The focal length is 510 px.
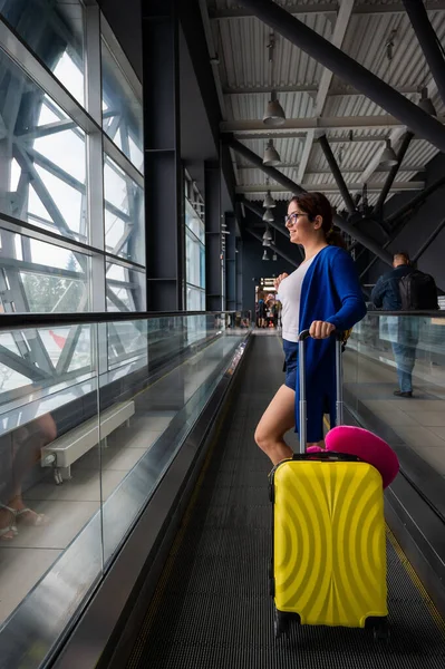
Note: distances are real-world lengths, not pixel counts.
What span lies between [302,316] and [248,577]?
1.35m

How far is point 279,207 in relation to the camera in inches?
1309

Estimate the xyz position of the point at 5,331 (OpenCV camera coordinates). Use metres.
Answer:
(-0.61, -0.01, 1.42)

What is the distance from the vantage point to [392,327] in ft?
15.5

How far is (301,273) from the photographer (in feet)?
8.34

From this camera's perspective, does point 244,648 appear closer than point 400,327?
Yes

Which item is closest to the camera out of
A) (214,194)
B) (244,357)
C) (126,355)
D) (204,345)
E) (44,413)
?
(44,413)

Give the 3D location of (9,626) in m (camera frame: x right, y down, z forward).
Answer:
(-0.75, 1.03, 1.79)

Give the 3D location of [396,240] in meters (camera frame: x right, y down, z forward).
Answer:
(10.11, -5.48, 29.58)

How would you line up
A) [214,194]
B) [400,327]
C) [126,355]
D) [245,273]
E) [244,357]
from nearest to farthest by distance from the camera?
[126,355] → [400,327] → [244,357] → [214,194] → [245,273]

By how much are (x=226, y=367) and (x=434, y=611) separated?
775cm

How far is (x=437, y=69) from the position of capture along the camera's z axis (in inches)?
298

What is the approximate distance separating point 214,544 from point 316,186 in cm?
2513

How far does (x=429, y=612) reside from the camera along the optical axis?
223 centimetres

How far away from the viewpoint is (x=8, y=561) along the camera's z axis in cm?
179

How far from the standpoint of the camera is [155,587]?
2463 millimetres

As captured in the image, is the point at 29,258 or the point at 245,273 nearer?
the point at 29,258

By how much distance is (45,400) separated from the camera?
197 cm

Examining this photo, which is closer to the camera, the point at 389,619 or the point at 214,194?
the point at 389,619

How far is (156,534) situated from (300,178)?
23.2m

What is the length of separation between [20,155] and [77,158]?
40.3 inches

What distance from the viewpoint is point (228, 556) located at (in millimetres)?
2781

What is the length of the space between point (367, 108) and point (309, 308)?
51.4ft
